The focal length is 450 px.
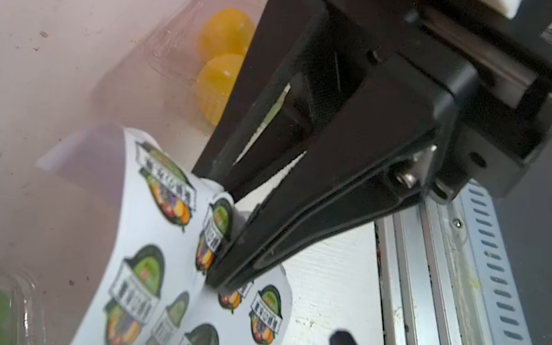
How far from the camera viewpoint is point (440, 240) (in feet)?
1.364

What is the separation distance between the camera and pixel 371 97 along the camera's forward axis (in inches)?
4.90

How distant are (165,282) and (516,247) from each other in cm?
42.3

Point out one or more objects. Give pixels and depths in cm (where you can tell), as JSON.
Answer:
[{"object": "curled white sticker sheet", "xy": [143, 267], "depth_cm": 10.1}, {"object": "yellow fruit box", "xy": [221, 54]}]

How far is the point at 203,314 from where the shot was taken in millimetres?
138

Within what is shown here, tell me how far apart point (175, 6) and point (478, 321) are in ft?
1.322

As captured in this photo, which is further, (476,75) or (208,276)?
(208,276)

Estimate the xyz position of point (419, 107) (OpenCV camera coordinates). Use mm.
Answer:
(39, -17, 119)

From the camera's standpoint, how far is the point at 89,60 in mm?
390

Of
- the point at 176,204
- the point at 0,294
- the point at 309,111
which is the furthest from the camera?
the point at 0,294

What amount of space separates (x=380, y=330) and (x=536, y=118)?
25.9 centimetres

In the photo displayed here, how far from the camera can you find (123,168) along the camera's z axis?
107mm

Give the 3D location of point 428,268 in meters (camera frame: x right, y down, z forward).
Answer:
(0.132, 0.075, 0.404)

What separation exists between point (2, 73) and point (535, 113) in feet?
1.241

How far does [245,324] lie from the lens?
15.6cm

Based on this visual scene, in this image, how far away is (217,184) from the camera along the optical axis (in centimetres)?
14.1

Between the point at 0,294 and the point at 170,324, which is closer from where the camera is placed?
the point at 170,324

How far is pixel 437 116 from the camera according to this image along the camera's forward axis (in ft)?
0.385
